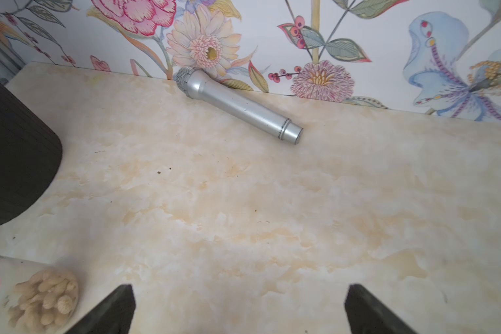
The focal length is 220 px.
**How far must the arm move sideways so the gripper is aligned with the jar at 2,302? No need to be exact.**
left by 21 centimeters

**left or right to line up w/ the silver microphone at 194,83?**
left

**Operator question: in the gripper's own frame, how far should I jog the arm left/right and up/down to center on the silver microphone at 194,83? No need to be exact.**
left by 8 centimeters, up by 5 centimeters

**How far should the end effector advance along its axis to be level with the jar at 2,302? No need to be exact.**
6 centimeters

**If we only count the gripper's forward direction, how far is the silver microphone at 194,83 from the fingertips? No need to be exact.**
32 centimeters

